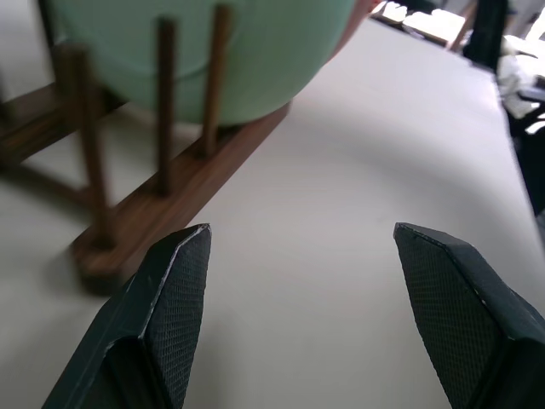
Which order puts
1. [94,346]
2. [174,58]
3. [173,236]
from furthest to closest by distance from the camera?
[174,58]
[173,236]
[94,346]

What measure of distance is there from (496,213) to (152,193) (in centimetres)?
25.9

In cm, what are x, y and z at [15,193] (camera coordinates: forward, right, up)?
(17.2, -13.4, 0.6)

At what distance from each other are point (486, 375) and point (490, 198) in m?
0.26

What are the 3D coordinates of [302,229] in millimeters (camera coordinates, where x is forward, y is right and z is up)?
(201, 18, -14)

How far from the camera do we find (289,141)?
26.8 centimetres

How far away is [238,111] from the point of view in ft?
0.61

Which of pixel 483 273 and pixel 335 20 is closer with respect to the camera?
pixel 483 273

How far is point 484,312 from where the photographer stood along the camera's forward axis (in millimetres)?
62

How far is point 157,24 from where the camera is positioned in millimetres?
117

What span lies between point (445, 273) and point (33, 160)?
21.4 centimetres

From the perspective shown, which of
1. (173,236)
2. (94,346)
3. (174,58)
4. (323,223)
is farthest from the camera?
(323,223)

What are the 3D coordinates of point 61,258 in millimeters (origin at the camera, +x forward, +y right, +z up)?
(153, -97, -24)

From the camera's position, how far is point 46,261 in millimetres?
150

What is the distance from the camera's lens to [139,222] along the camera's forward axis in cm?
15.6

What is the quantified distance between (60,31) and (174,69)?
0.370ft

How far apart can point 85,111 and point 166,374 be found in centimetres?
8.4

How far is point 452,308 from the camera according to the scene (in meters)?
0.07

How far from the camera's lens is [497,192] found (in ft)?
0.95

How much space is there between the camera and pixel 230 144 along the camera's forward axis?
0.701ft

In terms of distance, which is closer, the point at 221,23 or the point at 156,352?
the point at 156,352

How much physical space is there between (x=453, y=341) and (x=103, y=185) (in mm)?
121

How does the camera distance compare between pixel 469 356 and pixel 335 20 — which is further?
pixel 335 20
